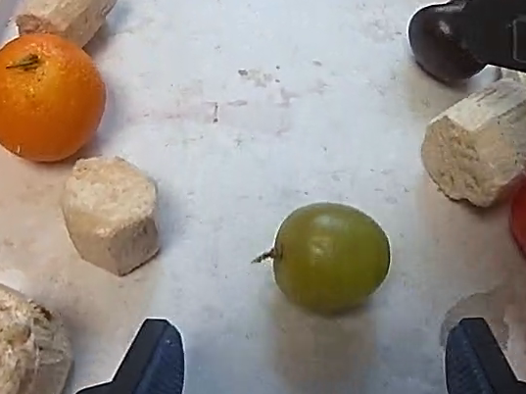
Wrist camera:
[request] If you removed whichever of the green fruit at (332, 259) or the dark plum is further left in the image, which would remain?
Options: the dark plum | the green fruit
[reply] the dark plum
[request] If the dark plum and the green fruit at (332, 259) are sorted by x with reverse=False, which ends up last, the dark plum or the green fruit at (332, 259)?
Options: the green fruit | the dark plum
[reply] the dark plum
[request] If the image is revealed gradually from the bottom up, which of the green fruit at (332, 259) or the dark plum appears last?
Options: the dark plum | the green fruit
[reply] the dark plum
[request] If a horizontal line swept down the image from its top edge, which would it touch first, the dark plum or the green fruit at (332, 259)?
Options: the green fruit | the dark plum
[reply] the dark plum
